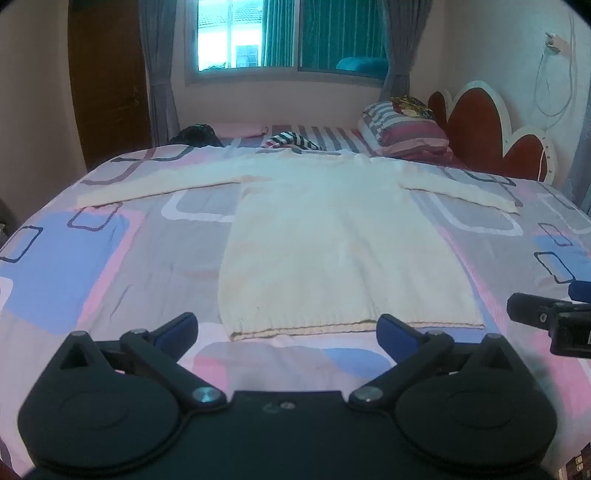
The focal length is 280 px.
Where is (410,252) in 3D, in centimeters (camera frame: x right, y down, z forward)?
(19.4, 0.1, 40.4)

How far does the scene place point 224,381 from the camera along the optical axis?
0.235 metres

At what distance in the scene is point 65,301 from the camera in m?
0.279

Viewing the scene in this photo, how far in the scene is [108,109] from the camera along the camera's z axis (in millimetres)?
1819

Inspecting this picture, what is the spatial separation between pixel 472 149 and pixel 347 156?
132.7 cm

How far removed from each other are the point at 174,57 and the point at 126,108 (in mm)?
614

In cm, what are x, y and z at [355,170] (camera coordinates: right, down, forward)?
(16.9, -20.4, 65.2)

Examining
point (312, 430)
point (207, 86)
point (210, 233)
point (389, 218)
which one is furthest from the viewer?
point (207, 86)

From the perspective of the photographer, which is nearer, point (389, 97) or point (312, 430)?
point (312, 430)

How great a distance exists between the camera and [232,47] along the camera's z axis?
1.791 meters

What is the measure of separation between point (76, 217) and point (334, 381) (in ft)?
1.793

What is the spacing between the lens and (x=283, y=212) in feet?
1.569

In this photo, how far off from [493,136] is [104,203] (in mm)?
1864

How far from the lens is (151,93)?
5.623 ft

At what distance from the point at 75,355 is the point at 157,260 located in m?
0.315

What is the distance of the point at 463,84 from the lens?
1.437 m

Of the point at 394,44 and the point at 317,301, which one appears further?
the point at 394,44

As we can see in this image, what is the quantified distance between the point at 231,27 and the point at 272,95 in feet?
2.444

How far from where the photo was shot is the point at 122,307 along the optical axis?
0.950 ft

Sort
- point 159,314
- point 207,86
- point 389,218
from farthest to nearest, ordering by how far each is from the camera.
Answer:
point 207,86 → point 389,218 → point 159,314

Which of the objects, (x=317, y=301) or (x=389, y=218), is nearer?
(x=317, y=301)

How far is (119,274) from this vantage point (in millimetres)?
332

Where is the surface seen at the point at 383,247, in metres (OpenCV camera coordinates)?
(0.150, -0.007, 0.412)
